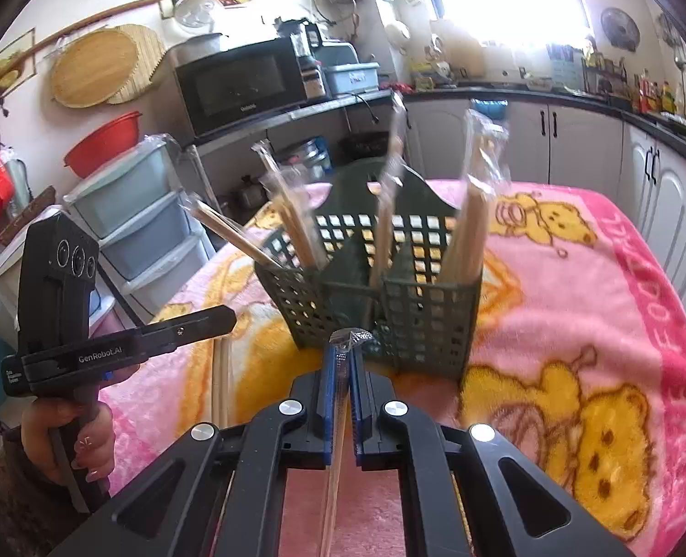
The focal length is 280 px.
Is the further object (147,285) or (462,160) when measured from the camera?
(462,160)

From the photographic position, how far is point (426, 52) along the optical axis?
120.8 cm

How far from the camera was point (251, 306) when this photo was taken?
0.37 meters

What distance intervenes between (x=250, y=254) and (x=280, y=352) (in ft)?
0.41

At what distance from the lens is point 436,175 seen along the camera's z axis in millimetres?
1512

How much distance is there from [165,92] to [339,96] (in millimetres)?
781

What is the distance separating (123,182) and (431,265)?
2.537 feet

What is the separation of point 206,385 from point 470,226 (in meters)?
0.30

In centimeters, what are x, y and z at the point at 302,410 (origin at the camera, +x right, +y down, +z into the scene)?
(-1.2, 3.9, 7.6)

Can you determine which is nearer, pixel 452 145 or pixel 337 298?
pixel 337 298

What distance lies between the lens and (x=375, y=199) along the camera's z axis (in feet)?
0.73

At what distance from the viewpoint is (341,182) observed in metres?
0.23

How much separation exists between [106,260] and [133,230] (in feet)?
0.47

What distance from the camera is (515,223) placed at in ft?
1.22

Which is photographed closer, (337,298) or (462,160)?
(337,298)

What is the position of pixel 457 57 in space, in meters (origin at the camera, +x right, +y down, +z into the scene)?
(0.747, -1.443, 1.297)

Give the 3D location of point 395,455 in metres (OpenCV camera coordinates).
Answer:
(0.014, 0.048, 0.064)

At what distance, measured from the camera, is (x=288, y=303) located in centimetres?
24.9

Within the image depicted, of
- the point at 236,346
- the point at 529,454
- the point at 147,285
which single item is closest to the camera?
the point at 529,454

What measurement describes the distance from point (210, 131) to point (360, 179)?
726 millimetres

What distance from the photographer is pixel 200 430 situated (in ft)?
0.20

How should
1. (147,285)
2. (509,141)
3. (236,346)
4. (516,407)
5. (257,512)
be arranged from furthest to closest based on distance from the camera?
(509,141) > (147,285) > (236,346) > (516,407) > (257,512)

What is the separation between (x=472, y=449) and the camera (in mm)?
59
